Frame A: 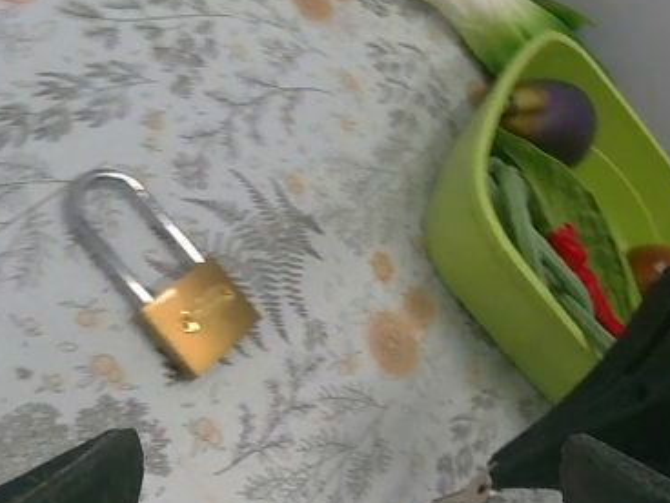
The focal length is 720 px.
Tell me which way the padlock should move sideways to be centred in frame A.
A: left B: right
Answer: B
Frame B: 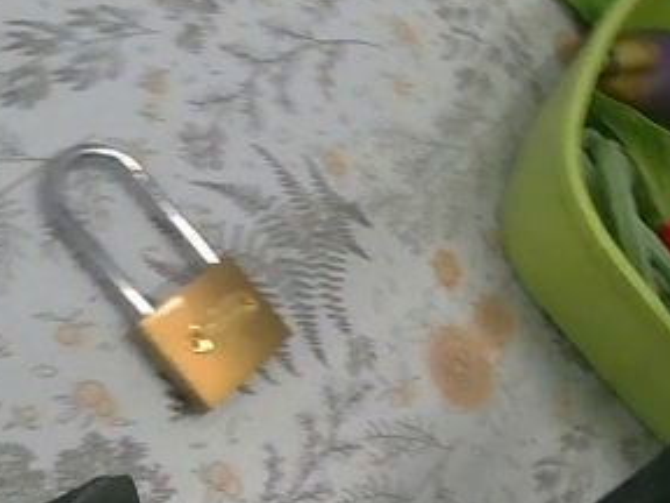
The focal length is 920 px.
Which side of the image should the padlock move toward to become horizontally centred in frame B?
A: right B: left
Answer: A
